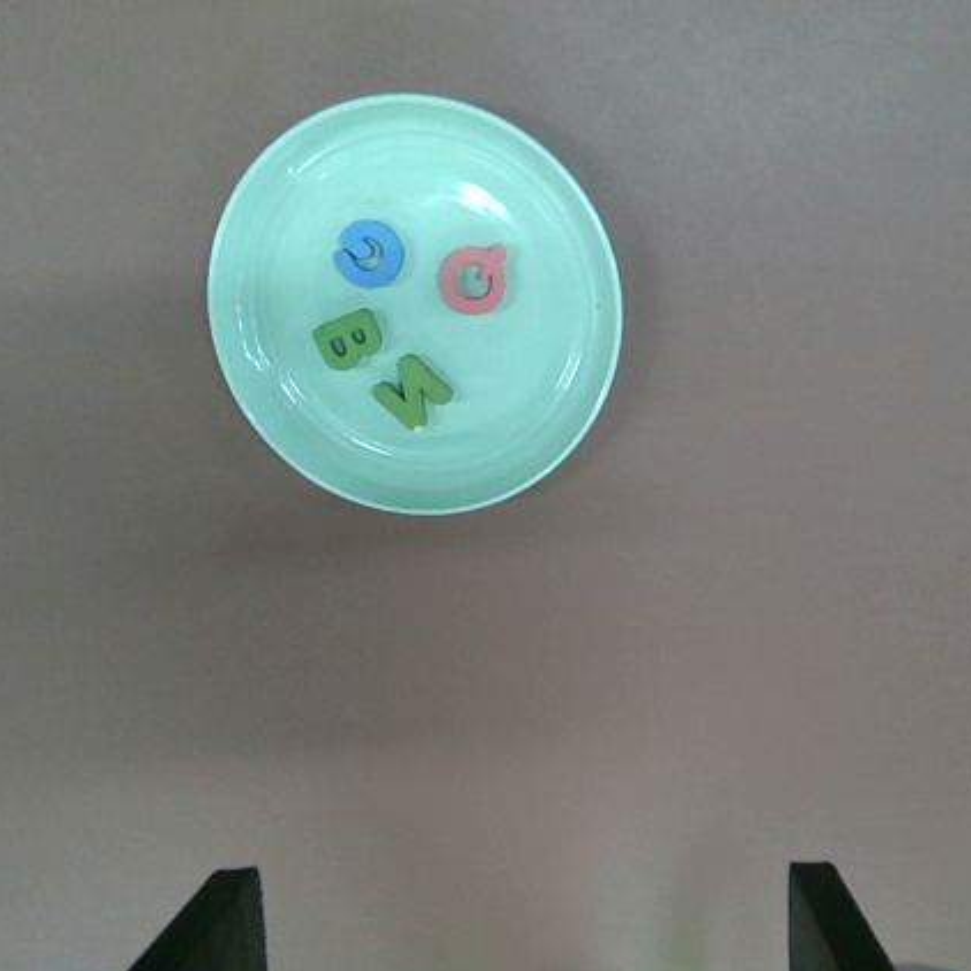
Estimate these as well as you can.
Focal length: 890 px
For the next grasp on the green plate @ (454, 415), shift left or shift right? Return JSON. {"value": "left"}
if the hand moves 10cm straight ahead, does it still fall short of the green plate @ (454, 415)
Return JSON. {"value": true}
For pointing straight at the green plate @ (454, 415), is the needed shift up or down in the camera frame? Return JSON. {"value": "up"}
